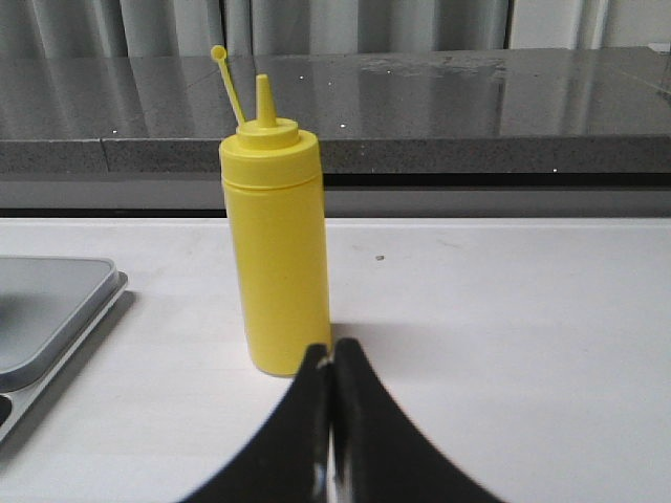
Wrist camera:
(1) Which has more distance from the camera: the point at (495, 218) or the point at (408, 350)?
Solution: The point at (495, 218) is further.
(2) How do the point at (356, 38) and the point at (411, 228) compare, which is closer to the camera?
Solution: Looks like the point at (411, 228).
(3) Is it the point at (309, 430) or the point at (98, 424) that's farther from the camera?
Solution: I think the point at (98, 424).
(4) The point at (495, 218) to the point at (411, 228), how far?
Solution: That's roughly 98 millimeters.
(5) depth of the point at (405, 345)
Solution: The camera is 396 millimeters from the point at (405, 345).
